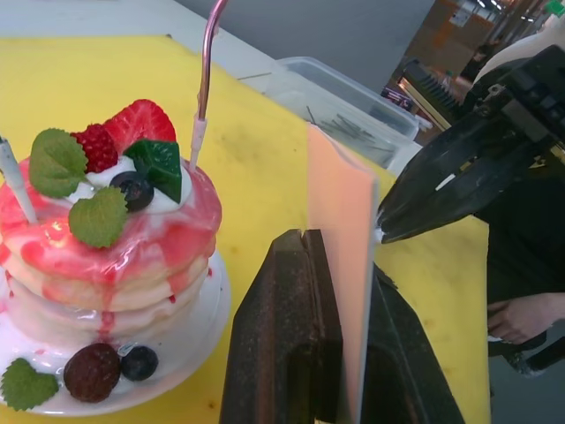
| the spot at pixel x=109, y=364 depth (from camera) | 127 mm |
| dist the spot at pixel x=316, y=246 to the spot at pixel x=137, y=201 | 72 mm |
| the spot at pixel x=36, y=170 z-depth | 113 mm |
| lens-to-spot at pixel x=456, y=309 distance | 270 mm |
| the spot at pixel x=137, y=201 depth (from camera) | 118 mm |
